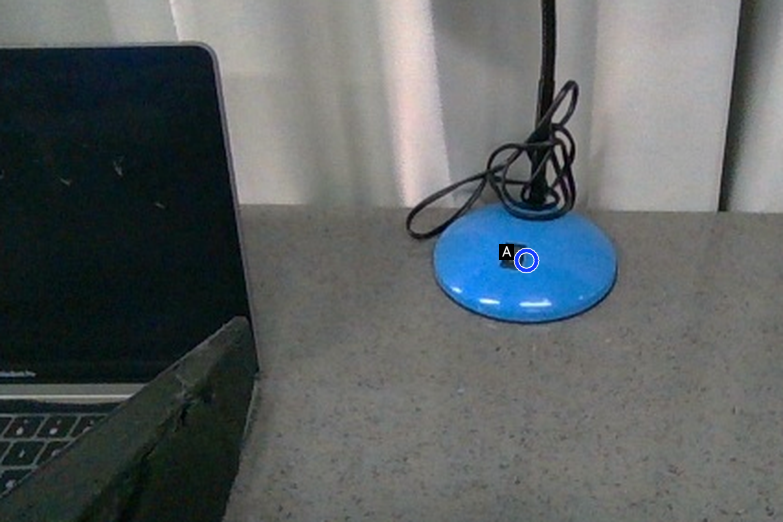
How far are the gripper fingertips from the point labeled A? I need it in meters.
0.427
